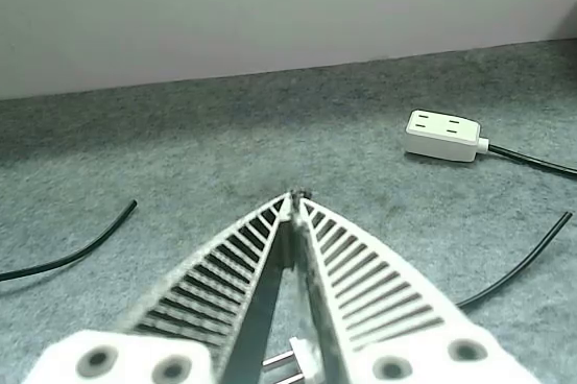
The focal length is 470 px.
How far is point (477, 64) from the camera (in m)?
0.436
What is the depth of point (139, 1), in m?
0.438
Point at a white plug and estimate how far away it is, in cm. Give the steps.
Pixel: (435, 135)
Endpoints: (406, 129), (487, 145)
Apparent size = sqrt((487 - 406)**2 + (145 - 129)**2) = 83 px
Physical size ~ 5.6 cm
Distance from the camera = focal length * physical size / apparent size = 470 * 5.6 / 83 = 31.7 cm
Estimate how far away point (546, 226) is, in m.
0.273
